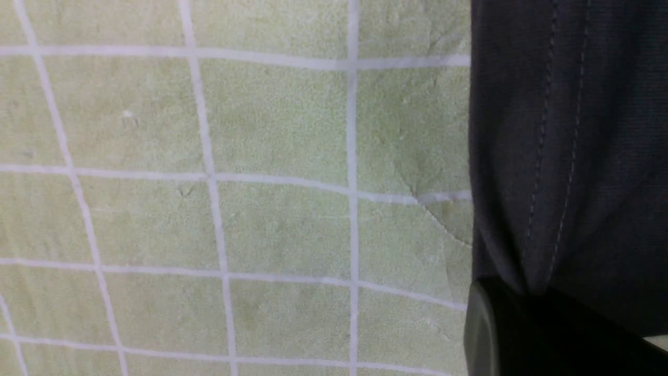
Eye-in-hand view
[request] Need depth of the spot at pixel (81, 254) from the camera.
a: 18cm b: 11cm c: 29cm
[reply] a
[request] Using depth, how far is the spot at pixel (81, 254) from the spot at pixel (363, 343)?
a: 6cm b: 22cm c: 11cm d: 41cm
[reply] c
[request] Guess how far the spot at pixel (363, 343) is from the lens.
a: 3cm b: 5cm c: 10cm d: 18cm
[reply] d
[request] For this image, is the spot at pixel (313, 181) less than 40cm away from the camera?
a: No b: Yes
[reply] b
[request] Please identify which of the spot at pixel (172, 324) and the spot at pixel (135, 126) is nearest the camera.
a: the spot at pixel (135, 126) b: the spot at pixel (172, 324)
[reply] a
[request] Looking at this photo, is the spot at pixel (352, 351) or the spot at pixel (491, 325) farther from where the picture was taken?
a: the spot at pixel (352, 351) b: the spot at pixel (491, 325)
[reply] a
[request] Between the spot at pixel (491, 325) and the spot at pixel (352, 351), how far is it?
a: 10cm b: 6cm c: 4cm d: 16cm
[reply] a
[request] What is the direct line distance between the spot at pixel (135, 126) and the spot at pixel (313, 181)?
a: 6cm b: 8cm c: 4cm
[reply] a
